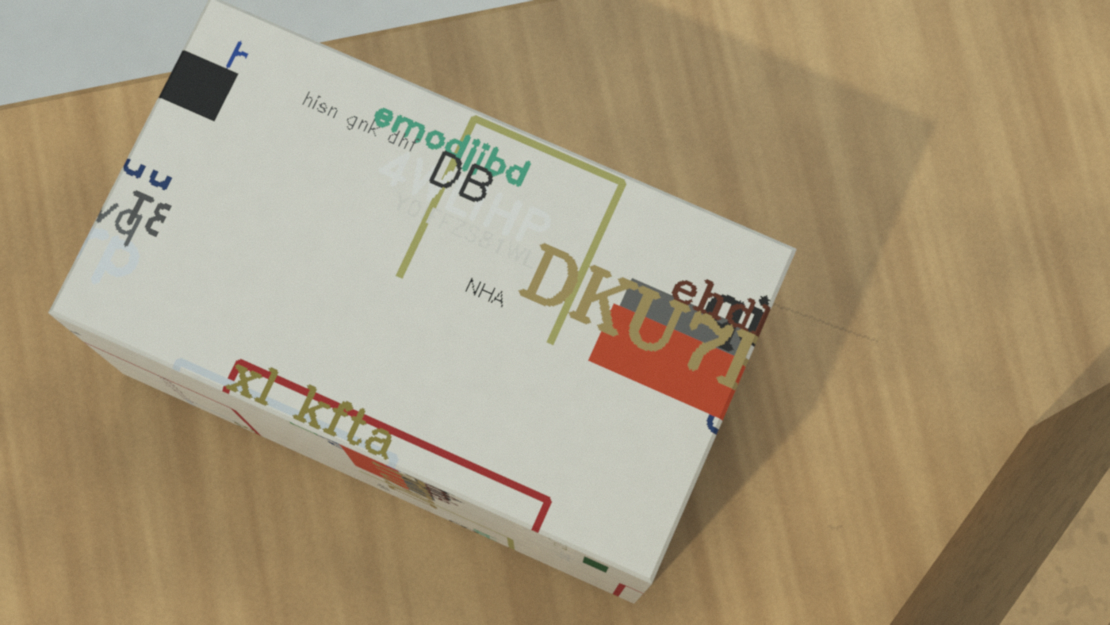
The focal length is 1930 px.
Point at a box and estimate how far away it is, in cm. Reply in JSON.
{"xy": [423, 297], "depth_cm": 37.2}
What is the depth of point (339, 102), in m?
0.38
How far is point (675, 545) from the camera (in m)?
0.43
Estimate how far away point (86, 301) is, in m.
0.37
